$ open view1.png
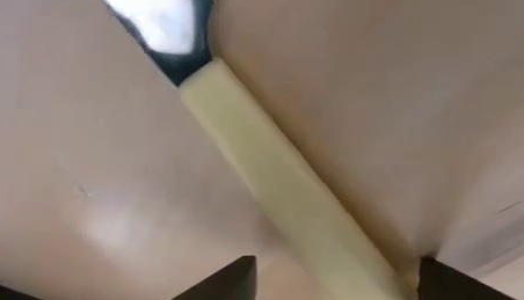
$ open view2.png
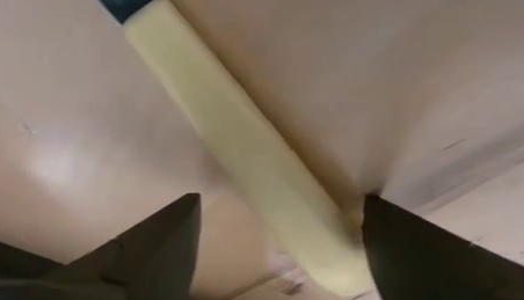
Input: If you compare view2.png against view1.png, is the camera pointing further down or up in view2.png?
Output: down
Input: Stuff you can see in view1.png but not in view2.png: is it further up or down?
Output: up
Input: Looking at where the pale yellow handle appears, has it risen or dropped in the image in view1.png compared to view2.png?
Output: dropped
